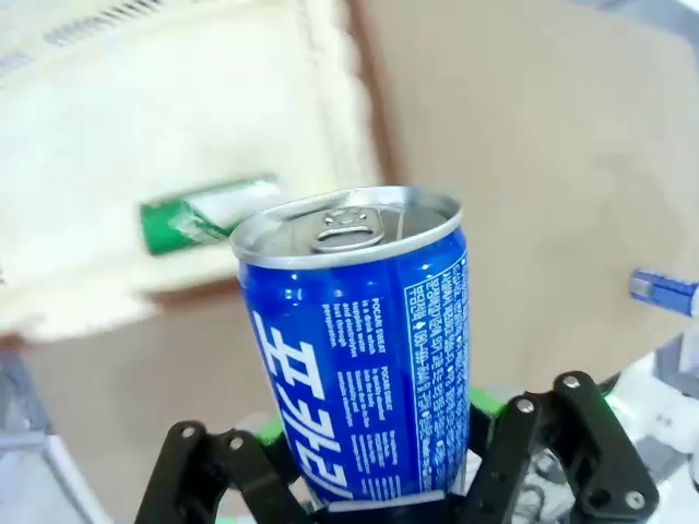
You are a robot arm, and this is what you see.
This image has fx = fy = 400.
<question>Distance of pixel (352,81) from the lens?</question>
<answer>Around 37.9 cm</answer>
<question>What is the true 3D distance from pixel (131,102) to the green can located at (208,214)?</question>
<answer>Around 15.5 cm</answer>
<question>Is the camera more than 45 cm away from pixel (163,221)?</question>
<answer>No</answer>
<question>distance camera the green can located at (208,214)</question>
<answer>Around 32.0 cm</answer>
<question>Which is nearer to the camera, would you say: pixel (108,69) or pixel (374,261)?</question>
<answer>Pixel (374,261)</answer>
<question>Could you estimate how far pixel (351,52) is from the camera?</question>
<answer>Around 37.3 cm</answer>
